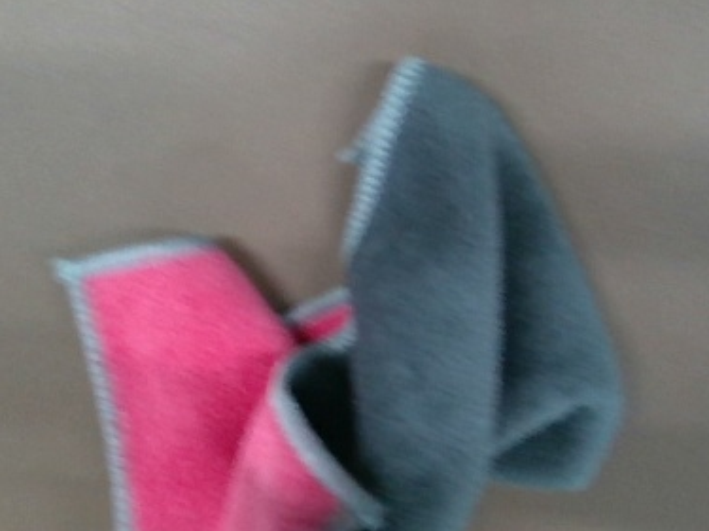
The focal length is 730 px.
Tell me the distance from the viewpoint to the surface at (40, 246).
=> about 0.233 m
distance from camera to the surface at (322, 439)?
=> about 0.189 m
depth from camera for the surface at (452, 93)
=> about 0.196 m
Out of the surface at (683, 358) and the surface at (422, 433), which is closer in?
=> the surface at (422, 433)
